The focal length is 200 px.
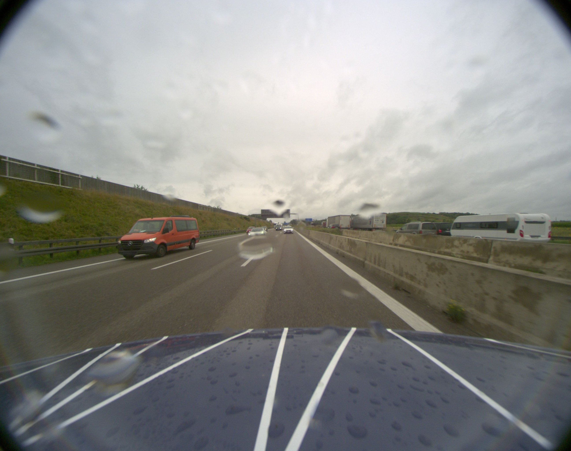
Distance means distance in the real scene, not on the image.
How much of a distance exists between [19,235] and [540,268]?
2549cm

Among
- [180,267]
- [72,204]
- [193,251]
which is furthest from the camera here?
[72,204]

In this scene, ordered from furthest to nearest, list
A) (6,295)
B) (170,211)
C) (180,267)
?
(170,211) > (180,267) > (6,295)

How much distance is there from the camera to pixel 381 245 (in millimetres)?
13974

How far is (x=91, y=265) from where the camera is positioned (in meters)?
9.80

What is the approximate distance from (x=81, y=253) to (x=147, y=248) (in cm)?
654

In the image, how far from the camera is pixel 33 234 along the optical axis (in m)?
14.1

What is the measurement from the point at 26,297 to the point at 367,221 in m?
43.3

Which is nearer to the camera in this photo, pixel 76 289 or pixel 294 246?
pixel 76 289

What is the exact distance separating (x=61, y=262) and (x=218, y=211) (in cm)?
6167

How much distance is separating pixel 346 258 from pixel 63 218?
78.1 ft

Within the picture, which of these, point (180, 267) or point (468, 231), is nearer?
point (180, 267)

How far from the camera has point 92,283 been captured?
6.44m

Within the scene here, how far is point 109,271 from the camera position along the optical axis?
322 inches

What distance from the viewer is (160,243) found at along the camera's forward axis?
1091 cm

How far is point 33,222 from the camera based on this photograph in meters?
15.0

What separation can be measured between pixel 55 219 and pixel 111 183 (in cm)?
1438

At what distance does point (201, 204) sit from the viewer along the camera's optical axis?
57237mm

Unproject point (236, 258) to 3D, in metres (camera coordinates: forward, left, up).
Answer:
(10.65, 2.68, -1.64)

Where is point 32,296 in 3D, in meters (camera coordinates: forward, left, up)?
(5.39, 6.82, -1.84)

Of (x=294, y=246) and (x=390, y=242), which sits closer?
(x=390, y=242)

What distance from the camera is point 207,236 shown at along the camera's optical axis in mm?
32024

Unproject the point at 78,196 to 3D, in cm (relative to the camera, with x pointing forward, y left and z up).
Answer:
(2167, 2251, 337)
